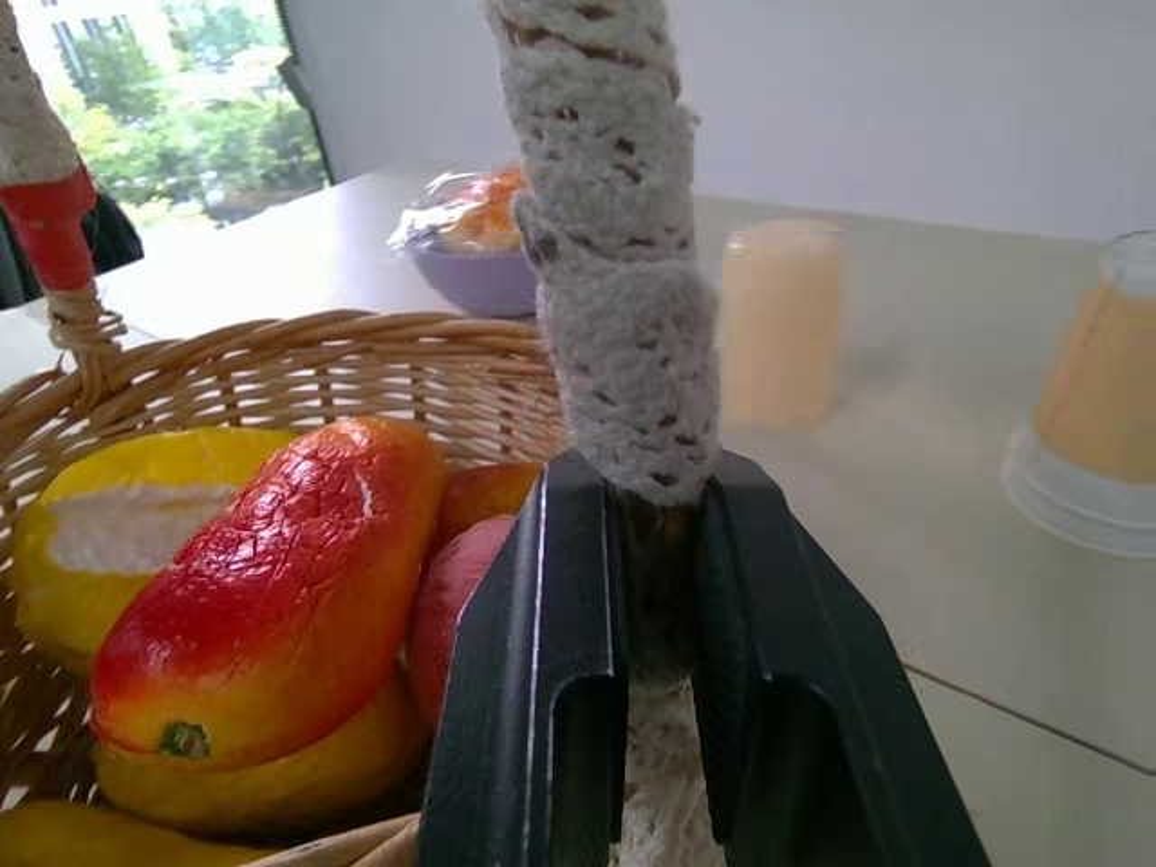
**Between the mango located at (259,642) and the wicker basket located at (472,380), what's the distance?
a. 0.218m b. 0.395m c. 0.121m**
c

**camera to the mango located at (259,642) distance pls
a. 0.142m b. 0.307m**
a

**What's the actual width across the mango located at (259,642)?
a. 0.054m b. 0.035m**
a

**How long is the mango located at (259,642) at its longest point?
a. 0.026m b. 0.051m c. 0.100m**
c

**How far from the camera would you say the wicker basket is?
a. 0.515m b. 0.242m c. 1.095m d. 2.328m**
b

